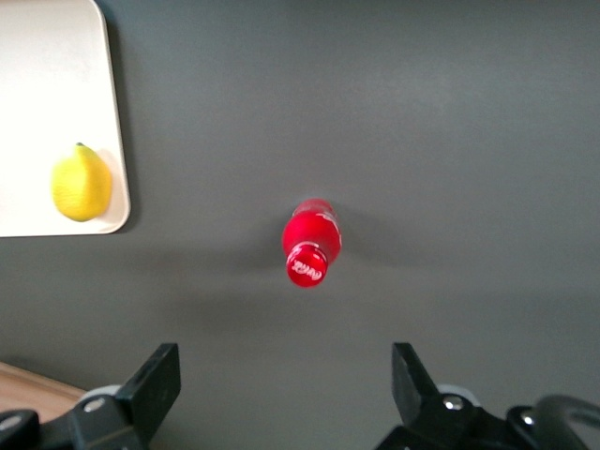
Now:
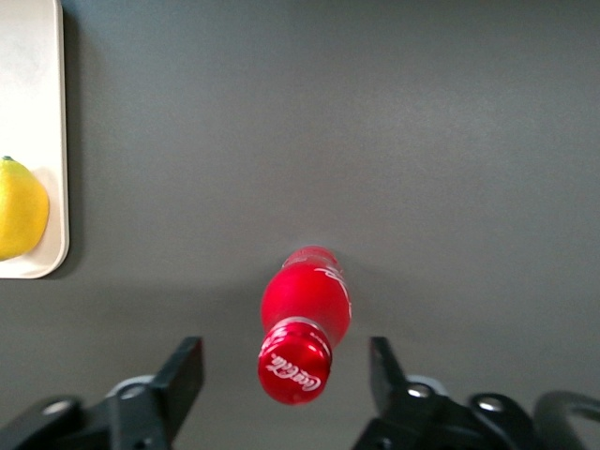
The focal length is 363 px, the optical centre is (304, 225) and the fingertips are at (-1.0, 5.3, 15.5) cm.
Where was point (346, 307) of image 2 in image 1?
[337, 238]
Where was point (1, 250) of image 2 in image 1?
[86, 213]
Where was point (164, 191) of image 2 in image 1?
[198, 162]
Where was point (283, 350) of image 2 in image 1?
[300, 258]
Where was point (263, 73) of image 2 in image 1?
[269, 64]
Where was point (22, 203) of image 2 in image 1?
[96, 178]
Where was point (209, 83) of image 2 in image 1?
[226, 74]
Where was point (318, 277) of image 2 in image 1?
[318, 219]
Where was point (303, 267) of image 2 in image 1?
[307, 213]
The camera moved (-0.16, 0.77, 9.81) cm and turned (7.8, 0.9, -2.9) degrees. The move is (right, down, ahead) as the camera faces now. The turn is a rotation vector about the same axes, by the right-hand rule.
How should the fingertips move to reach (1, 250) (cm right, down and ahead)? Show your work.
Match in image 1: (86, 213)
Lens distortion: small
With the camera's turn undone = (86, 213) rotated by (-7.8, -0.9, 2.9) degrees = (77, 251)
Parallax in x = 77 - 1 = 76 px
Pixels from centre = 77 - 304 = -227 px
Depth = (focal length * move right - pixels from centre * move ahead) / parallax = (363 * (-0.16) - (-227) * 9.81) / 76 = (-58.08 - (-2226.87)) / 76 = 2168.79 / 76 = 28.5 cm
Right of the camera ≈ -24.1 cm
Down from the camera ≈ 2.0 cm
Offset = (right, down, depth) - fingertips = (-24.1, 2.0, 28.5) - (-1.0, 5.3, 15.5) = (-23.1, -3.3, 13.0) cm
If I closed now, would that point be between the fingertips? no
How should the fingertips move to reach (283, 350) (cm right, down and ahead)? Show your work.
Match in image 1: (300, 258)
Lens distortion: small
With the camera's turn undone = (300, 258) rotated by (-7.8, -0.9, 2.9) degrees = (291, 308)
Parallax in y = 308 - 350 = -42 px
Pixels from centre = 308 - 225 = 83 px
Depth = (focal length * move down - pixels from centre * move ahead) / parallax = (363 * 0.77 - 83 * 9.81) / (-42) = (279.51 - 814.23) / (-42) = -534.72 / (-42) = 12.7 cm
Right of the camera = (x - centre x) * depth / focal length = (283 - 304) * 12.7 / 363 = -0.7 cm
Down from the camera = (y - centre y) * depth / focal length = (350 - 225) * 12.7 / 363 = 4.4 cm
Offset = (right, down, depth) - fingertips = (-0.7, 4.4, 12.7) - (-1.0, 5.3, 15.5) = (0.3, -0.9, -2.8) cm
If I closed now, would that point be between the fingertips? maybe
